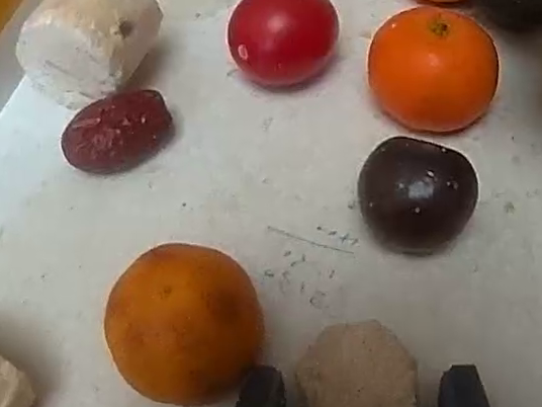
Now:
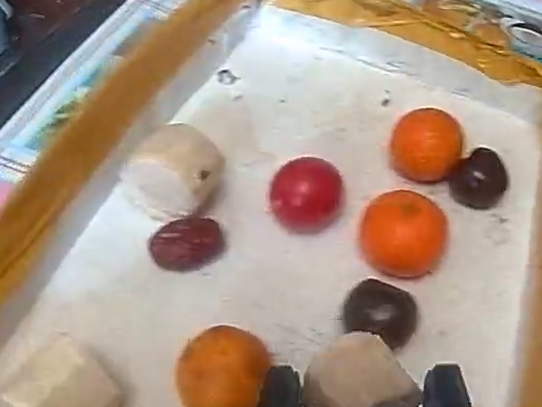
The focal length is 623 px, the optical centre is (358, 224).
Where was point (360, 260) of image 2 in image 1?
[376, 116]
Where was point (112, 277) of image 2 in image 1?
[22, 200]
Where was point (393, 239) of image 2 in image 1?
[421, 75]
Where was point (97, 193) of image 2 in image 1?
out of view
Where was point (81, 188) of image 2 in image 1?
out of view
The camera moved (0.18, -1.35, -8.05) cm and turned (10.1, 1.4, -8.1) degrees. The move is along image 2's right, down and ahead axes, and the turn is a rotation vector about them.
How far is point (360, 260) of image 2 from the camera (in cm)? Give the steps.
Same point in image 1: (376, 116)
Lens distortion: small
Without the rotation = (376, 116) rotated by (-10.1, -1.4, 8.1) degrees = (368, 229)
Parallax in y = 229 - 260 = -31 px
Pixels from centre = 229 - 224 = 5 px
Depth = (focal length * move down - pixels from centre * move ahead) / parallax = (623 * (-1.35) - 5 * (-8.05)) / (-31) = (-841.05 - (-40.25)) / (-31) = -800.8 / (-31) = 25.8 cm
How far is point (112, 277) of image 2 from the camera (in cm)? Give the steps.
Same point in image 1: (22, 200)
Lens distortion: too large to triangulate
Depth: about 22.5 cm
